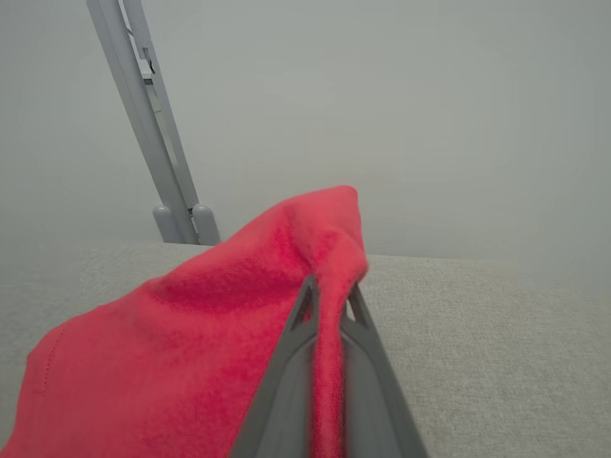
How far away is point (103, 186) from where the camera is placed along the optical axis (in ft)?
2.072

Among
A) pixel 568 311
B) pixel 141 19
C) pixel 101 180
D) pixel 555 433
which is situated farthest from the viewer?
pixel 101 180

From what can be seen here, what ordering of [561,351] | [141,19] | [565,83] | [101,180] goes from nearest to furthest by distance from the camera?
[561,351]
[565,83]
[141,19]
[101,180]

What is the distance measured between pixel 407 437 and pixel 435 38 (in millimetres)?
474

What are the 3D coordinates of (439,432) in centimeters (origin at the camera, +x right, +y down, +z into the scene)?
(7.4, 11.3, 16.0)

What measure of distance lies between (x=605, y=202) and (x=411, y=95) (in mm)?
356

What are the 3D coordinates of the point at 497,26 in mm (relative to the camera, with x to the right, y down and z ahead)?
(235, -249, 381)

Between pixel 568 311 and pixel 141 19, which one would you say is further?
pixel 141 19

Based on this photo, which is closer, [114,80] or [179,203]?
[114,80]

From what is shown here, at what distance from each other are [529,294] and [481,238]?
0.314 metres

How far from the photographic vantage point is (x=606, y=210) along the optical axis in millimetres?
466

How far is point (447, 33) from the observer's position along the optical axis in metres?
0.398

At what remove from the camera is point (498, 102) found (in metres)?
0.425

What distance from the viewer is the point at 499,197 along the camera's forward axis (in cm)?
49.6

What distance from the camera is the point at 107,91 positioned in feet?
1.716

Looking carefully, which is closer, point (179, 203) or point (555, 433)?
point (555, 433)

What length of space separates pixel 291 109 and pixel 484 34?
0.271m

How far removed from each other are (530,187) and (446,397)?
43.5 centimetres

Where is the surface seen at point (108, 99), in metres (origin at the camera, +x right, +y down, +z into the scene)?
(-0.314, -0.206, 0.530)

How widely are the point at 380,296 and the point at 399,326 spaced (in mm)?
35

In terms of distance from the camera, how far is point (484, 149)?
18.16 inches

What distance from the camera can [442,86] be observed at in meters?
0.430

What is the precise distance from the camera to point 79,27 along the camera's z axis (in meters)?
0.473
